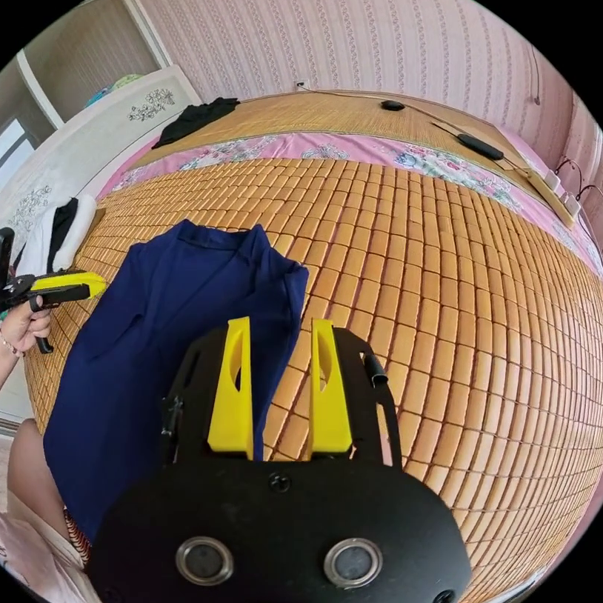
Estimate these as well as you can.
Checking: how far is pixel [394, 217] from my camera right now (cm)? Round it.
25 centimetres
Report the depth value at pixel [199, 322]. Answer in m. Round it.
0.21 metres
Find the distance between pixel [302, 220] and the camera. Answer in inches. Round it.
10 inches
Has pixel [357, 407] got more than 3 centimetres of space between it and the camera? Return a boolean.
True
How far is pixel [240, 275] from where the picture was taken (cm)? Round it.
22 centimetres
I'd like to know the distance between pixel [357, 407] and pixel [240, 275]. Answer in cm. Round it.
19 centimetres
